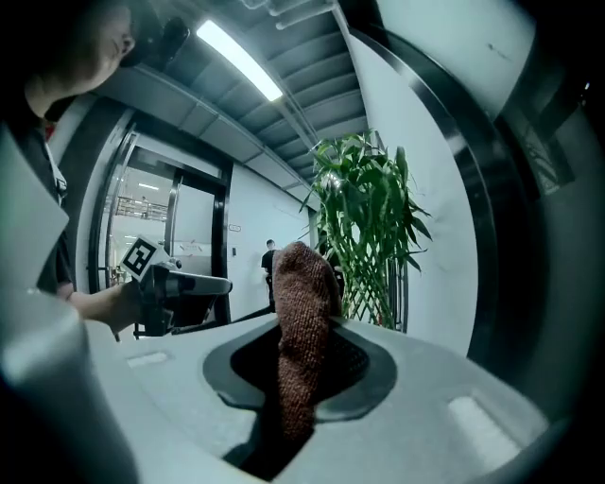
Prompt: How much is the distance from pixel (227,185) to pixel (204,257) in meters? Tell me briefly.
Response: Measured in 3D, the distance from pixel (227,185) to pixel (204,257) is 1.44 m.

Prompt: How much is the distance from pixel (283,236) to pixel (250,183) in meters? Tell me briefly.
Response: Measured in 3D, the distance from pixel (283,236) to pixel (250,183) is 1.62 m.

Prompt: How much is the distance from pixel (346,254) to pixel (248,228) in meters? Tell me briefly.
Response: Measured in 3D, the distance from pixel (346,254) to pixel (248,228) is 2.67 m.

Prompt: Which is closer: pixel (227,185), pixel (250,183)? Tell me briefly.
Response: The nearer to the camera, of pixel (227,185) and pixel (250,183), is pixel (227,185).

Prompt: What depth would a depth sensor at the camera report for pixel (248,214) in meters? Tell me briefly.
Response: The depth of pixel (248,214) is 2.94 m.

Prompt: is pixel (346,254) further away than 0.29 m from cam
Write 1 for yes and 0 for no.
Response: 1

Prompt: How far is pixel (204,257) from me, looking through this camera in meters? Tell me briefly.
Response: Looking through the camera, pixel (204,257) is about 2.18 m away.

